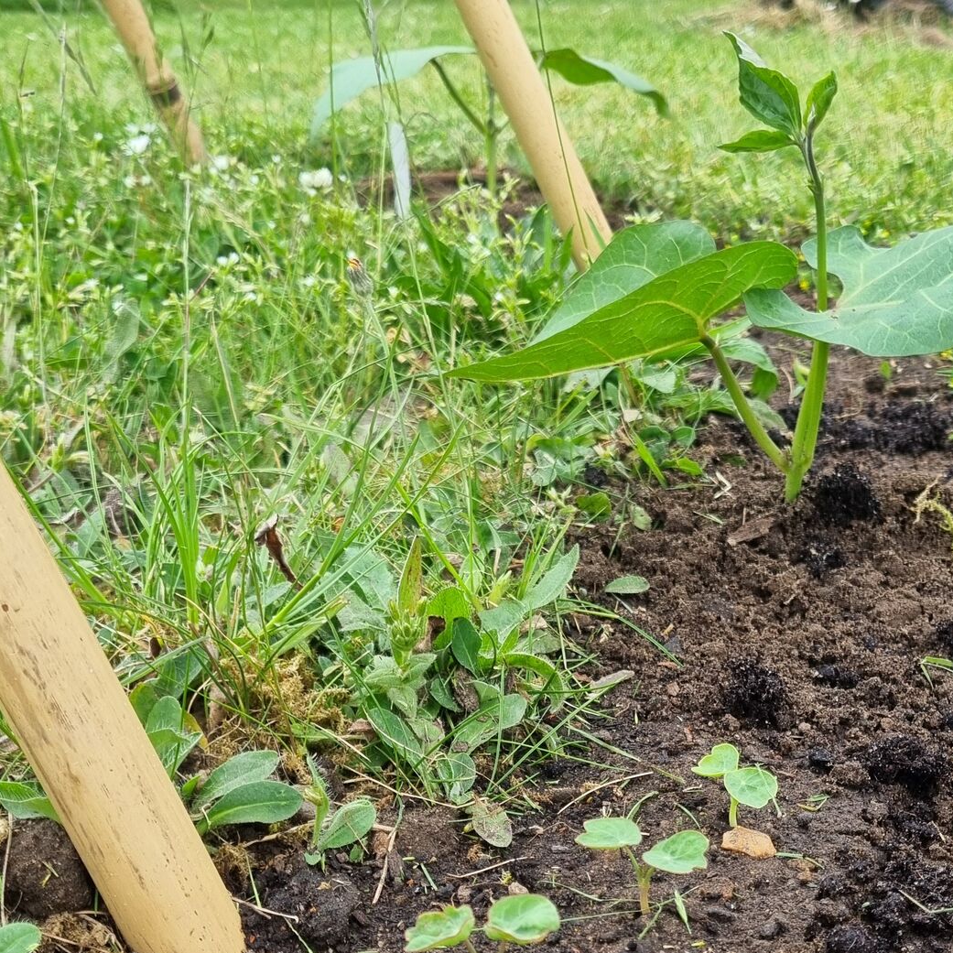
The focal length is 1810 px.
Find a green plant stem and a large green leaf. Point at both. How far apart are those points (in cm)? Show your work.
Green plant stem: pixel (818, 351), depth ≈ 49.2 cm
Large green leaf: pixel (950, 291), depth ≈ 46.2 cm
Offset in the image plane ≈ 3.1 cm
Depth offset = 49.2 - 46.2 = 3.0 cm
Total distance = sqrt(offset in the image plane^2 + depth offset^2) = sqrt(3.1^2 + 3.0^2) = 4.3 cm
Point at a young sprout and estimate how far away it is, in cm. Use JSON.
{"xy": [499, 928], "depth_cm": 35.9}
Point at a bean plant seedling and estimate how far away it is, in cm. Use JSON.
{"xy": [872, 297], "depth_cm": 48.1}
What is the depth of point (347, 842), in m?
0.407
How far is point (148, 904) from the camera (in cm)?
36.6
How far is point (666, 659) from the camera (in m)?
0.475
